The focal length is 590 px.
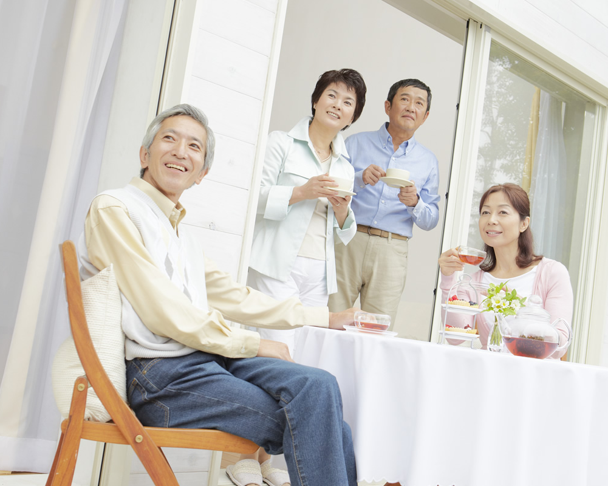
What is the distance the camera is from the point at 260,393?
4.49ft

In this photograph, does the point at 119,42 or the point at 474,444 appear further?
the point at 119,42

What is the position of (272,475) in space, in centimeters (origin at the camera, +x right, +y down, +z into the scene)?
(-13, 96, 243)

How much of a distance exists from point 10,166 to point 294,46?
345 centimetres

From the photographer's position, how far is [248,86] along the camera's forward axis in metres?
2.52

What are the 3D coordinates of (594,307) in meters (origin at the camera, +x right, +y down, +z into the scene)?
(2.18, 0.49, 4.39)

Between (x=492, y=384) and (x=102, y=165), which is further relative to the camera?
(x=102, y=165)

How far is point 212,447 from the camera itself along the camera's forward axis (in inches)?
53.2

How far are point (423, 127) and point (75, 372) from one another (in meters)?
4.26

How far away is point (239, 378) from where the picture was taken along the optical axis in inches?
56.8

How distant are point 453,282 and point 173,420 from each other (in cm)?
102

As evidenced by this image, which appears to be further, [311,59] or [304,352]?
[311,59]

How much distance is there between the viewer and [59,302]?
7.13 feet

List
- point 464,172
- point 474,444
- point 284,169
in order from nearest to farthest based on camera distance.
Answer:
point 474,444, point 284,169, point 464,172

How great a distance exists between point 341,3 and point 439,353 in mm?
4574

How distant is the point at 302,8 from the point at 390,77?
99 cm

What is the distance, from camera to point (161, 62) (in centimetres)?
238

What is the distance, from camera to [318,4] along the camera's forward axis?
16.9 ft

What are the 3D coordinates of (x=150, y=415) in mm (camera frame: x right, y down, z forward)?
(-359, 405, 1376)

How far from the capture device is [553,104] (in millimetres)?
4301

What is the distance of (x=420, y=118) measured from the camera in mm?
3142

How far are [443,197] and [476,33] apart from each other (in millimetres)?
1041

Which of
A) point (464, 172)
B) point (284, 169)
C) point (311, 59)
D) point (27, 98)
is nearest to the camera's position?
point (27, 98)
